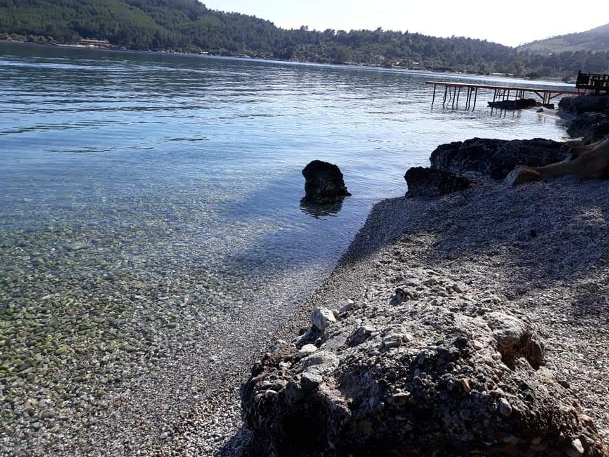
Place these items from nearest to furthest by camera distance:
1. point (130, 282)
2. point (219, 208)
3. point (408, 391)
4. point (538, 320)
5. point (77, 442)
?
1. point (408, 391)
2. point (77, 442)
3. point (538, 320)
4. point (130, 282)
5. point (219, 208)

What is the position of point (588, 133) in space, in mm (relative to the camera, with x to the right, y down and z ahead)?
(13427, -4486, 23328)

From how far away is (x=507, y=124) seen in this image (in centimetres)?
4409

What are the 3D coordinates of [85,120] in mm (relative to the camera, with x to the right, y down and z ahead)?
(-13487, -6636, 30438)

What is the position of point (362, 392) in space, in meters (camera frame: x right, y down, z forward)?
(0.42, 1.17, 3.53)

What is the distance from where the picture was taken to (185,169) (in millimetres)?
19609

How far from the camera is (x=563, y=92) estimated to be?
64625 mm

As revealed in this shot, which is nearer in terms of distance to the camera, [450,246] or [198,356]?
[198,356]

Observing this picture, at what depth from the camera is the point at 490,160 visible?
18.4 meters

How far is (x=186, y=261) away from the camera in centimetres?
1017

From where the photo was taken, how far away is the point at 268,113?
134ft

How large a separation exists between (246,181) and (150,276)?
9.36 m

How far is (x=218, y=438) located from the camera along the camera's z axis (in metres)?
5.06

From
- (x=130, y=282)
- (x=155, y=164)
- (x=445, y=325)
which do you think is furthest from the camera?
(x=155, y=164)

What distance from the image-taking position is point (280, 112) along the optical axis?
1655 inches

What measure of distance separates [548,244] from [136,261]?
26.4ft

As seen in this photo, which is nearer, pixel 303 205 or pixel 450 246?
pixel 450 246

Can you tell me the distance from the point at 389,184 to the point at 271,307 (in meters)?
11.8

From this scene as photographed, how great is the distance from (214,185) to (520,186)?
9.90m

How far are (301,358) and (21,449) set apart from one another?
3.17 meters

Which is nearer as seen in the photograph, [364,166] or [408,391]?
[408,391]

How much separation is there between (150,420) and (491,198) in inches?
422

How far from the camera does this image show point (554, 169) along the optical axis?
1482cm
